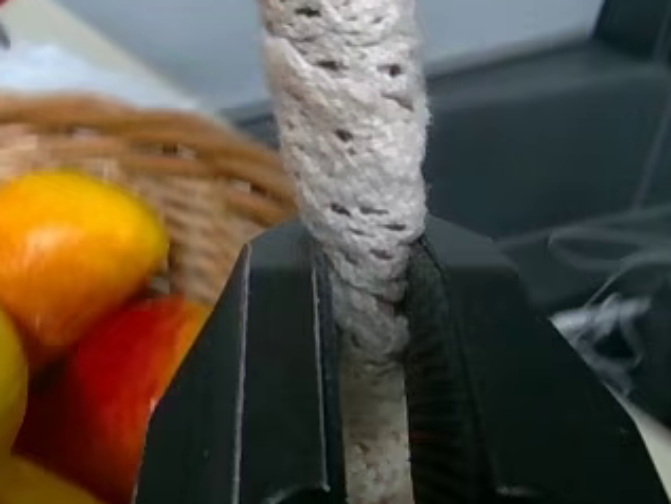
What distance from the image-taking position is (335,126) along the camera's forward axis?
0.264ft

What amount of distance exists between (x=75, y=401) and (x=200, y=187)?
6.7 cm

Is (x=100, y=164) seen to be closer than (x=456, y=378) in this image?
No

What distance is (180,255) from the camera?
0.23 metres

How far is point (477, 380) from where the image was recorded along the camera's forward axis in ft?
0.22

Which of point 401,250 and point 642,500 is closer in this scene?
point 642,500

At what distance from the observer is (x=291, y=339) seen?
0.228 feet

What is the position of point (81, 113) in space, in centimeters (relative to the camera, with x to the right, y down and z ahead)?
(-7.7, -4.2, 24.5)

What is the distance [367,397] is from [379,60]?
0.04 metres

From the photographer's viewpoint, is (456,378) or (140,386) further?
(140,386)

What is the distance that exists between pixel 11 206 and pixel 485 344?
6.52 inches

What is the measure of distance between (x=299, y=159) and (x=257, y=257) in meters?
0.01

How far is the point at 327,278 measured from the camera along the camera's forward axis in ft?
0.26

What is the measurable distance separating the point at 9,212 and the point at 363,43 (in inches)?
5.99

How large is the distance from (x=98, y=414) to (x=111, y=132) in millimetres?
84

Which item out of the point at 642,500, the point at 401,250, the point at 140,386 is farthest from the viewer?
the point at 140,386

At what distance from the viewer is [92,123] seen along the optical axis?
24.5cm

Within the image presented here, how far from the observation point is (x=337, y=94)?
0.260ft

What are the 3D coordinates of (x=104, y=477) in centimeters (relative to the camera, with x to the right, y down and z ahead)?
(-5.7, 5.6, 20.5)

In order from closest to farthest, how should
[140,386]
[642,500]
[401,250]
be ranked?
1. [642,500]
2. [401,250]
3. [140,386]

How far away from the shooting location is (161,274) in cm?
23.1

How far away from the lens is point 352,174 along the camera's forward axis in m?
0.08

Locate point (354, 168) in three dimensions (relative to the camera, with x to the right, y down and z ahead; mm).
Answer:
(2, -8, 82)
